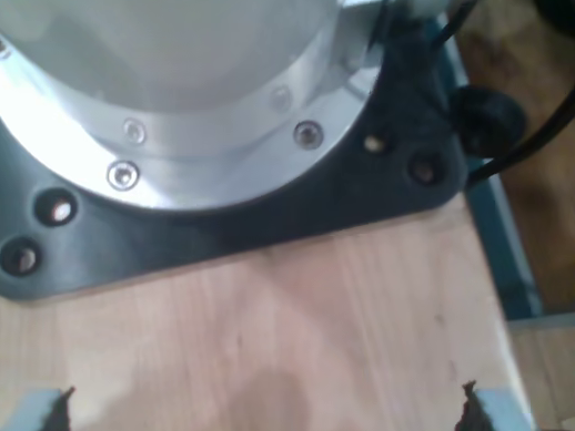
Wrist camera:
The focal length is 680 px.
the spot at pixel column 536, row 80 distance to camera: 100.4 centimetres.
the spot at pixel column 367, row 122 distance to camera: 20.5 centimetres.
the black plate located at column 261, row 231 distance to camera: 19.8 centimetres.
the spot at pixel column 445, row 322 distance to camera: 19.9 centimetres.
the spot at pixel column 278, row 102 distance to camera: 18.3 centimetres.
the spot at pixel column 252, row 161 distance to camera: 19.1 centimetres.
